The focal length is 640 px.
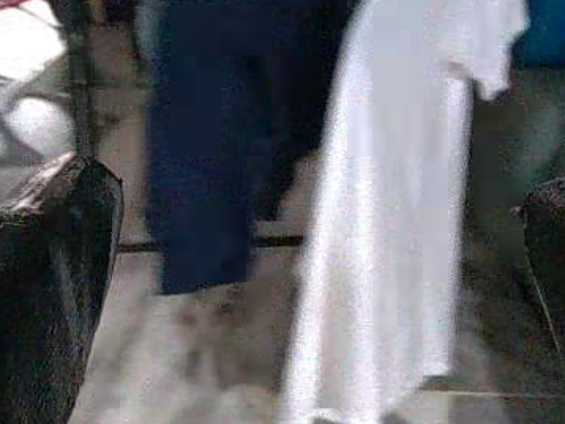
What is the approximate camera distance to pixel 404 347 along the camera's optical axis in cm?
75.7

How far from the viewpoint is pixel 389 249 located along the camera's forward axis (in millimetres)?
630

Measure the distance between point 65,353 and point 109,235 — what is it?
24 millimetres

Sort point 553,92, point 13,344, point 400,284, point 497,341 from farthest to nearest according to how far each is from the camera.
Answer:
1. point 497,341
2. point 553,92
3. point 400,284
4. point 13,344

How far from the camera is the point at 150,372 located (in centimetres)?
102.3

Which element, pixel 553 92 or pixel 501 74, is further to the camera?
pixel 553 92

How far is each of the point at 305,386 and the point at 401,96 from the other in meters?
0.31

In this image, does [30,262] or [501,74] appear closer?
[30,262]

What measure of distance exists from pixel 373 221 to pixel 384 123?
88mm

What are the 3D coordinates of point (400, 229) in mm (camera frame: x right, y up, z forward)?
(118, -17, 649)

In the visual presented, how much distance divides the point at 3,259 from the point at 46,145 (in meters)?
1.54

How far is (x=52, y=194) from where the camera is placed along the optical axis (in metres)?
0.08

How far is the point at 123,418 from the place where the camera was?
95.7cm

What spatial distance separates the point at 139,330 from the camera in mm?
1091

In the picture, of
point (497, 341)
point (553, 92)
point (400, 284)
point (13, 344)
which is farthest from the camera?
point (497, 341)

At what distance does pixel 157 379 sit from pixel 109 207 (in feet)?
3.17

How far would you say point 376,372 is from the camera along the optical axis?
0.68 m

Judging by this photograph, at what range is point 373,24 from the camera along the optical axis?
507 millimetres

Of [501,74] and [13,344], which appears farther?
[501,74]

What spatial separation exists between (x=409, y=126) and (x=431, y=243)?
0.18 metres

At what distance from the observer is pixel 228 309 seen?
3.715 ft

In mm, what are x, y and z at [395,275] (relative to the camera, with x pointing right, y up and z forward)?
(116, -65, 669)

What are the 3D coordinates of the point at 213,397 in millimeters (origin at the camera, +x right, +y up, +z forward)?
(-105, -283, 991)
